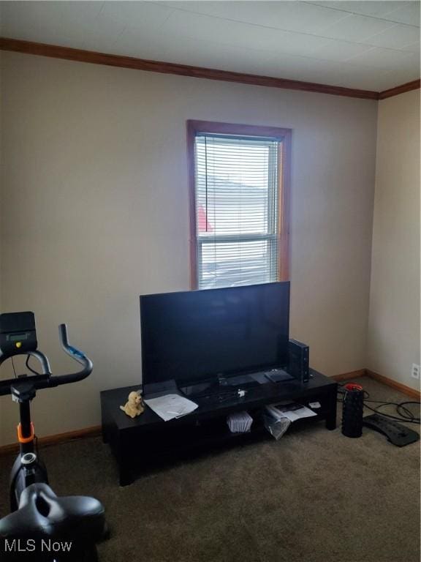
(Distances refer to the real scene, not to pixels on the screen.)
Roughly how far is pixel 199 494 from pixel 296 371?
3.58 ft

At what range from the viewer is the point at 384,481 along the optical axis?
243 centimetres

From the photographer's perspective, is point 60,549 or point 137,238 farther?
point 137,238

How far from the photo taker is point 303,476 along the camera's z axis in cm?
248

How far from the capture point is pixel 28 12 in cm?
205

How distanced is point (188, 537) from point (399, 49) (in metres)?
3.03

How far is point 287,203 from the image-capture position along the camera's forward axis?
3.38 metres

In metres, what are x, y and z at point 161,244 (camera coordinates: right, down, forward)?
(-0.35, -0.26, 2.98)

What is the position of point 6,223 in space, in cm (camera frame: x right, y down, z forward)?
(-123, -35, 253)

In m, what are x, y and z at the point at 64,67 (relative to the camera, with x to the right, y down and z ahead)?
(-0.89, -1.31, 2.56)

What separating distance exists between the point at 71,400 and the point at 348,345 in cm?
246

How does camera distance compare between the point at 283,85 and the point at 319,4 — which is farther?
the point at 283,85

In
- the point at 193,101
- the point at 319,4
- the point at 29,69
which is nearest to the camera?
the point at 319,4

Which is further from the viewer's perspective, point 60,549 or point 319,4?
point 319,4

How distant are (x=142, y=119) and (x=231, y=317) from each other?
1464mm

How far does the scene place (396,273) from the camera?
362cm

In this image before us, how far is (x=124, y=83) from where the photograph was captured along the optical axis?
8.96 feet

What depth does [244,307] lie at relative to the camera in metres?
2.86

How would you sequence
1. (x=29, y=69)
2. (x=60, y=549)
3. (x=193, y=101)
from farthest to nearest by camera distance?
(x=193, y=101)
(x=29, y=69)
(x=60, y=549)

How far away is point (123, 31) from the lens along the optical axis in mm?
2273

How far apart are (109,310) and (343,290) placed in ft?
6.87

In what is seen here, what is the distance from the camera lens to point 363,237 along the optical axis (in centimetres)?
379

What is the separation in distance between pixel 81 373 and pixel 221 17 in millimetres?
1873
